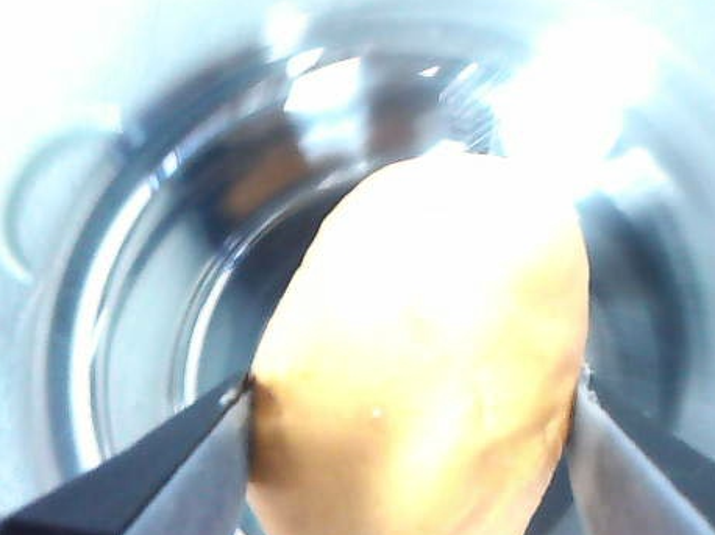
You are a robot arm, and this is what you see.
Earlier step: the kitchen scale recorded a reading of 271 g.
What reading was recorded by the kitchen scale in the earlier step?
The kitchen scale recorded a reading of 271 g.
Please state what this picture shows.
The picture shows a close view of a gripper with a smooth, yellowish-brown, potato-like item between its fingers, in front of a shiny round background.
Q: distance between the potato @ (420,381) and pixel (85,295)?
It's about 8.9 inches.
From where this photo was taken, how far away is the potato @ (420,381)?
Approximately 4.2 inches.
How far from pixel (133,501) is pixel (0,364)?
It comes to 13.1 inches.
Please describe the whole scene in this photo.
A rounded, yellowish-brown item resembling a potato is positioned between two gripper fingers. Behind it is a shiny, round, metallic-looking surface with curved reflections. The lighting is very bright, and parts of the image are washed out.
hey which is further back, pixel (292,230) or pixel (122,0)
That's pixel (122,0).
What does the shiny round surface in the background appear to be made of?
Polished metal.
